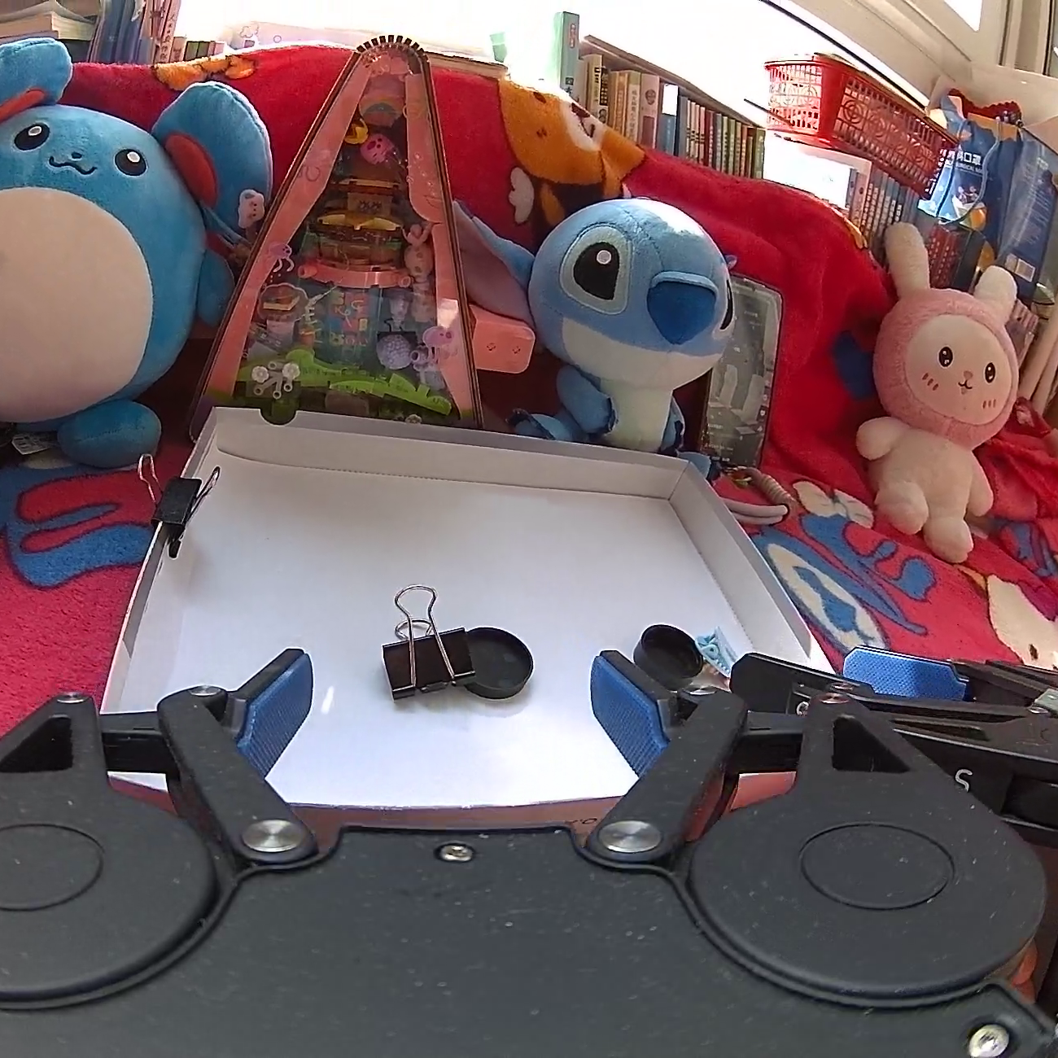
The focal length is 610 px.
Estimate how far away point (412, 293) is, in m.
0.327
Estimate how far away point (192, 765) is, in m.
0.073
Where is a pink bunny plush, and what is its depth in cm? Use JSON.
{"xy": [945, 354], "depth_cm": 40.8}
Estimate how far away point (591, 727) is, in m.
0.239
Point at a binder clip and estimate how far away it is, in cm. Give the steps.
Position in the image: (425, 662)
Edges: (383, 647), (464, 629)
Apparent size = √((464 − 383)² + (647 − 629)²) = 83 px
Physical size ≈ 3.3 cm
Depth = focal length × physical size ÷ apparent size = 610 × 3.3 ÷ 83 = 24.3 cm
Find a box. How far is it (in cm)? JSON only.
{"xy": [574, 548], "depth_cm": 33.4}
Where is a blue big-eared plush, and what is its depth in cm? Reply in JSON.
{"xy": [41, 192], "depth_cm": 21.0}
